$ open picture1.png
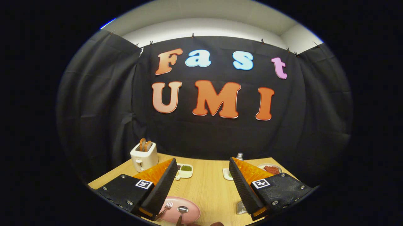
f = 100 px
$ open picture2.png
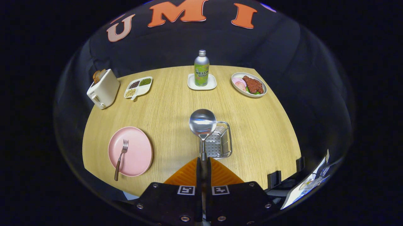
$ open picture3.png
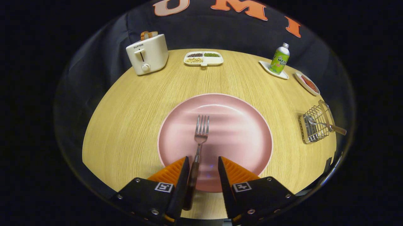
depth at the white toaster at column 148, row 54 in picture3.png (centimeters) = 25
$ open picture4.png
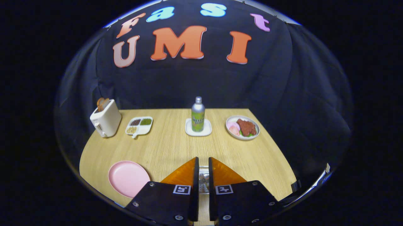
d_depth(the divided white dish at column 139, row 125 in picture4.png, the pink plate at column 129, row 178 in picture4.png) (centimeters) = 27
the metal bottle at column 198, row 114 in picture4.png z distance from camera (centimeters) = 45
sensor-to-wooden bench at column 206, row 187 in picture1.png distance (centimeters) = 41
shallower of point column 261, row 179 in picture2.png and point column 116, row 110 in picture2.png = point column 261, row 179 in picture2.png
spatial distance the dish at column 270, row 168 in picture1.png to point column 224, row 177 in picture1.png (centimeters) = 32
